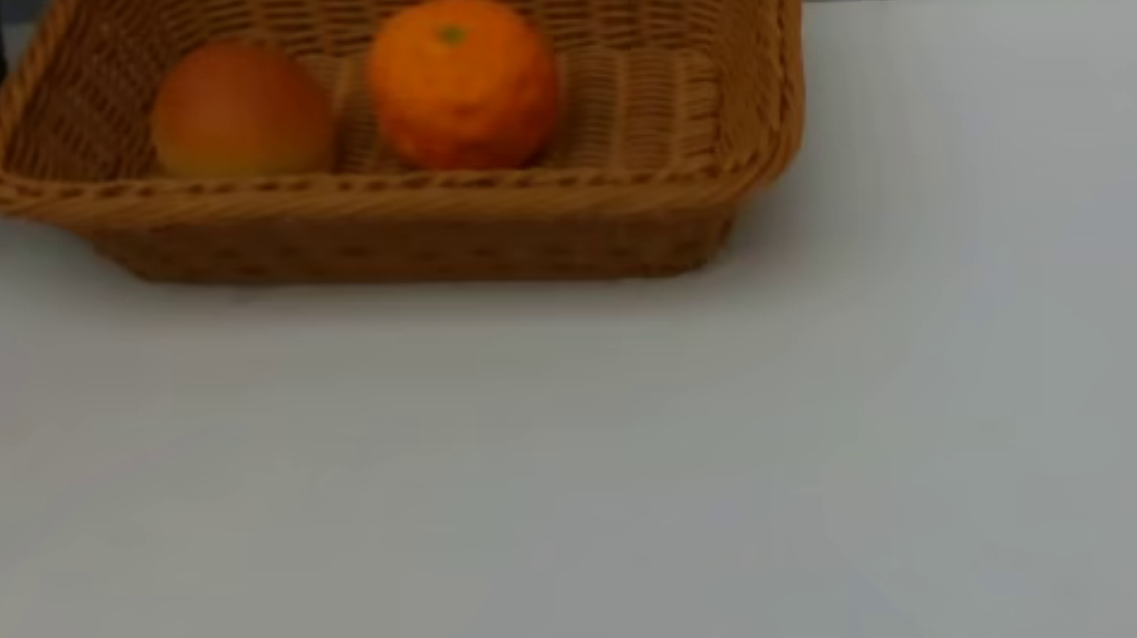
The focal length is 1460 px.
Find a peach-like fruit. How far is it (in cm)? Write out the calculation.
Position in the image: (241, 113)
Edges: (151, 113), (328, 103)
Size in pixels = sqrt((328 - 151)**2 + (113 - 103)**2) = 177 px
Physical size ~ 6.5 cm
Depth = focal length * physical size / size in pixels = 1460 * 6.5 / 177 = 53.6 cm
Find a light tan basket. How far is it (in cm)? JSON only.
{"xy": [663, 70], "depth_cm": 65.0}
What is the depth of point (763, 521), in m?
0.477
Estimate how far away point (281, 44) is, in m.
0.671
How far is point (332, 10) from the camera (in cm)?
66.0
